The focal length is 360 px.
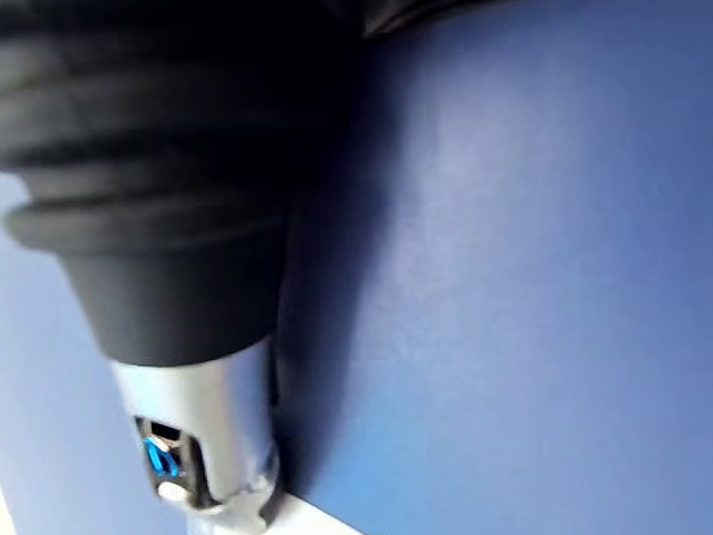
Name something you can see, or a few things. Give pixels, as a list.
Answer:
- folder (543,275)

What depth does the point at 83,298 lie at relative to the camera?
2.79 inches

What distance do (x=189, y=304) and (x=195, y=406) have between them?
27 mm

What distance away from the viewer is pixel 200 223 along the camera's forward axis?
0.063 metres

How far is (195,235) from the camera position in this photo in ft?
0.210

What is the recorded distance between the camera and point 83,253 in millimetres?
63

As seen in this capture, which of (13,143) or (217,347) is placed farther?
(217,347)

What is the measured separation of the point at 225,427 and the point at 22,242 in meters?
0.058

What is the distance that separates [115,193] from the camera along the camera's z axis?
0.193 feet

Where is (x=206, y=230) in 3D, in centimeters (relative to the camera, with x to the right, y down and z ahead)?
(-2.7, -0.7, 6.4)

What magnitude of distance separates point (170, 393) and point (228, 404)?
13 millimetres

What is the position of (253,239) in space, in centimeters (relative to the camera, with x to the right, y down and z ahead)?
(-2.0, -0.6, 7.1)

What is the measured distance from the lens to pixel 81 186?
0.059 m

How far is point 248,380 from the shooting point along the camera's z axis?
8.5 centimetres

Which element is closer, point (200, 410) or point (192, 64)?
point (192, 64)

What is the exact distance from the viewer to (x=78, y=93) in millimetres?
52

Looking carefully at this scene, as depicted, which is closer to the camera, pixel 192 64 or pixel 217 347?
pixel 192 64
